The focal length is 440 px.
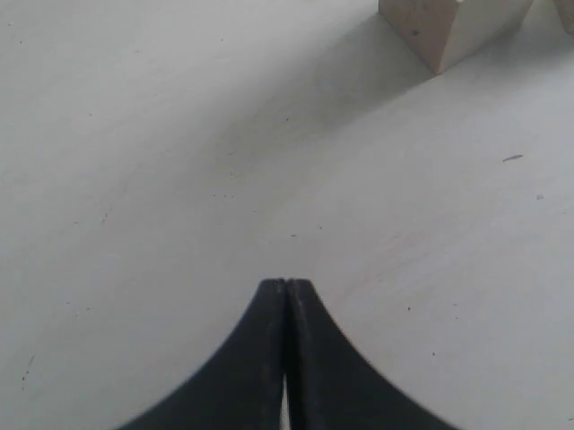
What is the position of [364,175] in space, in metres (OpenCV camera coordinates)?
(0.059, -0.015, 0.329)

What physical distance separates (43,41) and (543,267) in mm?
457

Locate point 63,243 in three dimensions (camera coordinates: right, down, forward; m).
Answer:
(-0.175, 0.038, 0.350)

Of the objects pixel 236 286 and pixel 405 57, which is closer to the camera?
pixel 236 286

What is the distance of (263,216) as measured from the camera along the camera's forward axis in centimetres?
33.1

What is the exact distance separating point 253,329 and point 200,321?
0.241 meters

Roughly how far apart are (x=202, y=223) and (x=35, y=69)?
0.226 metres

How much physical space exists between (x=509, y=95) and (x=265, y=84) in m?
0.187

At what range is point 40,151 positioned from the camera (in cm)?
38.0

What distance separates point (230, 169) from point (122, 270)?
0.112 metres

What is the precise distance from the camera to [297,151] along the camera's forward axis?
0.343 meters

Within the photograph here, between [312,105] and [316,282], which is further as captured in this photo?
[312,105]

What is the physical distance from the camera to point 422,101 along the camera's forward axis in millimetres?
339

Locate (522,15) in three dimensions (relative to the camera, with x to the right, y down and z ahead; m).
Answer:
(0.177, -0.134, 0.333)

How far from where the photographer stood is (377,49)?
35.9cm

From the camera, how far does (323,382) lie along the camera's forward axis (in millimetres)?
71

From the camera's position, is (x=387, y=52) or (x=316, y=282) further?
(x=387, y=52)

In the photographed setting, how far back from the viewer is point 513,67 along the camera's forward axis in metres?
0.336

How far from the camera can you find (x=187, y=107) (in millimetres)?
371

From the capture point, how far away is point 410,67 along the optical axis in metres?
0.349
